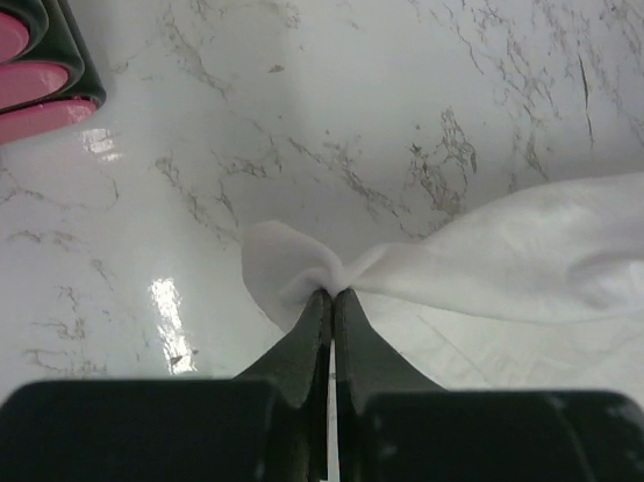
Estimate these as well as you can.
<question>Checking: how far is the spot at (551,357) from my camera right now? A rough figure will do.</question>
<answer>16 in from the camera.</answer>
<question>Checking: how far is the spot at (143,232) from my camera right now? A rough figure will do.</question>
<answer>13 in from the camera.</answer>
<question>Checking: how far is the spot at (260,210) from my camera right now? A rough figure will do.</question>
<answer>14 in from the camera.</answer>
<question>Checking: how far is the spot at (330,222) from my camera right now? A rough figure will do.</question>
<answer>15 in from the camera.</answer>
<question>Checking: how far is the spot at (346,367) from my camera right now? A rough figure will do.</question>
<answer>3 in from the camera.</answer>
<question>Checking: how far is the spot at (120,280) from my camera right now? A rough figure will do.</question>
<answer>13 in from the camera.</answer>
